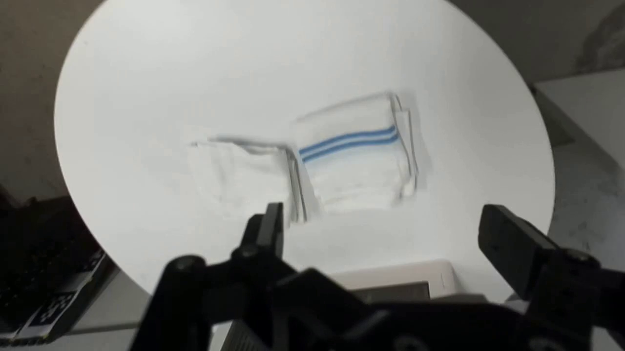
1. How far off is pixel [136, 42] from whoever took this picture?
59.2 cm.
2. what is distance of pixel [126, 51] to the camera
60.5 cm.
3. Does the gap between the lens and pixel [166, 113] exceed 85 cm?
No.
